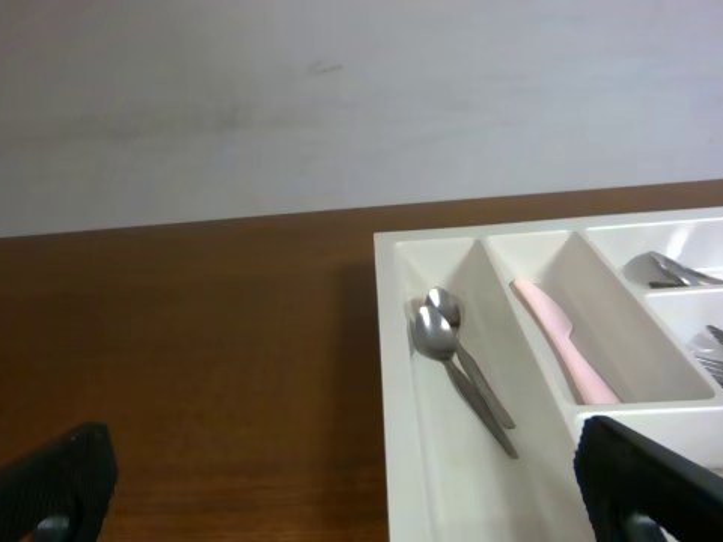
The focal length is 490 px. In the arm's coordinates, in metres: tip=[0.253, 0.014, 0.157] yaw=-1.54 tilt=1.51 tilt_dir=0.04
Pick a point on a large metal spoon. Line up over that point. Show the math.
Large metal spoon: at (433, 337)
Going straight down, the gripper lands: below the image
Offset right in the image ≈ 0.048 m
Offset up in the image ≈ 0.226 m
Image right, in the arm's axes = (cos(yaw), sin(yaw)) = (cos(-1.54), sin(-1.54)) = (0.031, -1.000)
Image up, in the arm's axes = (-sin(yaw), cos(yaw)) = (1.000, 0.031)
Move = offset right × image right + offset up × image up = 0.048 × (0.031, -1.000) + 0.226 × (1.000, 0.031) = (0.227, -0.041) m
Target = tip + move = (0.253, 0.014) + (0.227, -0.041) = (0.480, -0.027) m
Distance to move = √(0.227² + (-0.041)²) = 0.231 m
Already lined up (within 0.02 m)? 0.231 ≥ 0.02, so no
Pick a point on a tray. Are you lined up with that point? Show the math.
Tray: at (466, 494)
Going straight down, the gripper lands: below the image
Offset right in the image ≈ 0.049 m
Offset up in the image ≈ 0.106 m
Image right, in the arm's axes = (cos(yaw), sin(yaw)) = (cos(-1.54), sin(-1.54)) = (0.031, -1.000)
Image up, in the arm's axes = (-sin(yaw), cos(yaw)) = (1.000, 0.031)
Move = offset right × image right + offset up × image up = 0.049 × (0.031, -1.000) + 0.106 × (1.000, 0.031) = (0.108, -0.046) m
Target = tip + move = (0.253, 0.014) + (0.108, -0.046) = (0.361, -0.032) m
Distance to move = √(0.108² + (-0.046)²) = 0.117 m
Lined up (within 0.02 m)? 0.117 ≥ 0.02, so no
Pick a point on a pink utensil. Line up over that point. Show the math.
Pink utensil: at (553, 321)
Going straight down, the gripper lands: below the image
Offset right in the image ≈ 0.145 m
Offset up in the image ≈ 0.248 m
Image right, in the arm's axes = (cos(yaw), sin(yaw)) = (cos(-1.54), sin(-1.54)) = (0.031, -1.000)
Image up, in the arm's axes = (-sin(yaw), cos(yaw)) = (1.000, 0.031)
Move = offset right × image right + offset up × image up = 0.145 × (0.031, -1.000) + 0.248 × (1.000, 0.031) = (0.252, -0.137) m
Target = tip + move = (0.253, 0.014) + (0.252, -0.137) = (0.505, -0.123) m
Distance to move = √(0.252² + (-0.137)²) = 0.287 m
Already lined up (within 0.02 m)? 0.287 ≥ 0.02, so no
